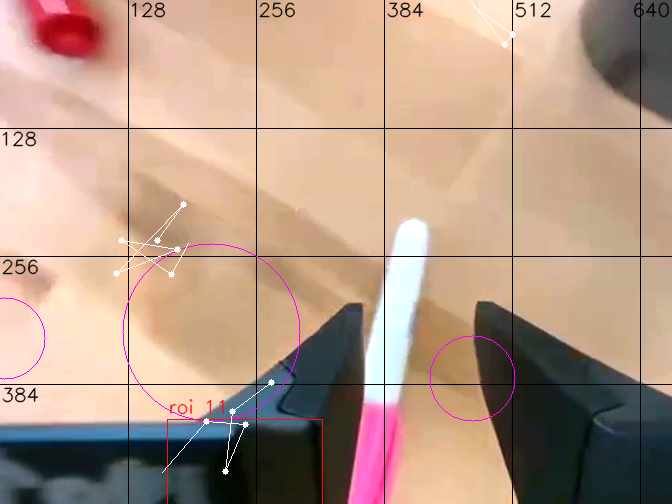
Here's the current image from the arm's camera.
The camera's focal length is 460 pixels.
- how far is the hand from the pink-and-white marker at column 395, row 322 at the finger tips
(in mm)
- roughly 24 millimeters
